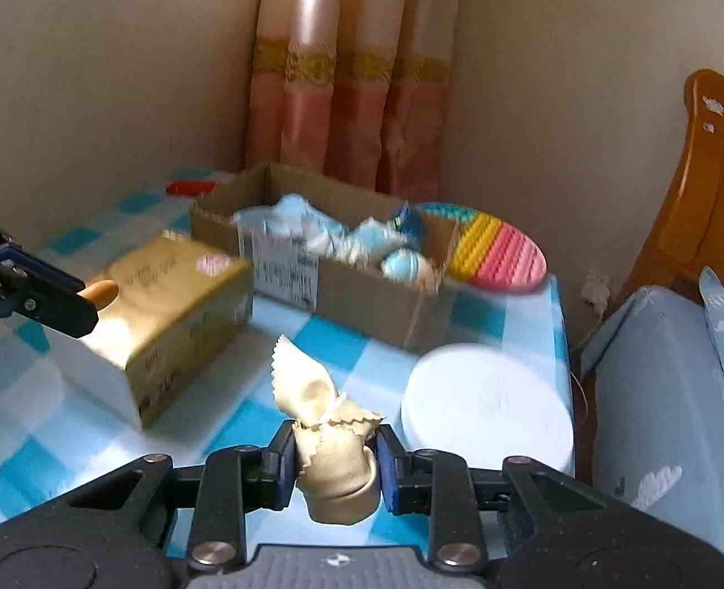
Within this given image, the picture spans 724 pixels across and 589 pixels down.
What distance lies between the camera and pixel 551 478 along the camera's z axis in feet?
0.259

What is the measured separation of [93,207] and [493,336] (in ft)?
1.621

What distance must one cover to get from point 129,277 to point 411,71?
2.294ft

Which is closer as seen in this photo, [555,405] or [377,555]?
[377,555]

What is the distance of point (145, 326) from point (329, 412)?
0.155 m

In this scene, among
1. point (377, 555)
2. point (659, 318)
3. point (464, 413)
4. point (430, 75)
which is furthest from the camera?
point (430, 75)

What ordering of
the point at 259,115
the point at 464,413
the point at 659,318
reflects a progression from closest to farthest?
1. the point at 464,413
2. the point at 259,115
3. the point at 659,318

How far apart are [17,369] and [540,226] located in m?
1.213

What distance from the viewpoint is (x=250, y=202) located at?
435 mm

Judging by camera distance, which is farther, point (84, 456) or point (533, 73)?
point (533, 73)

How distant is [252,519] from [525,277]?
1.292 ft

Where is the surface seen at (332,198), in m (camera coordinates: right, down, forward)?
(-0.030, -0.102, 0.435)

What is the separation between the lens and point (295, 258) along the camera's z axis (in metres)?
0.326

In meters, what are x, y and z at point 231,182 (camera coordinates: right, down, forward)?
(-0.128, -0.114, 0.391)

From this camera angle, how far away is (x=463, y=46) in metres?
0.948

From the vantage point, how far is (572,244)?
111.3cm

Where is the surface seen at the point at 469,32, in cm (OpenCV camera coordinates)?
(29.1, -69.9, 92.2)

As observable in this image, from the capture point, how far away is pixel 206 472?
79 mm

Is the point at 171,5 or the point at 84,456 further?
the point at 171,5

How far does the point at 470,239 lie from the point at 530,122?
2.292 feet

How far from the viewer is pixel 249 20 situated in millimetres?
585

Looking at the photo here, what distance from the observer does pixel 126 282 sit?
253 millimetres

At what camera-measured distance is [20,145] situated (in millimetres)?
306
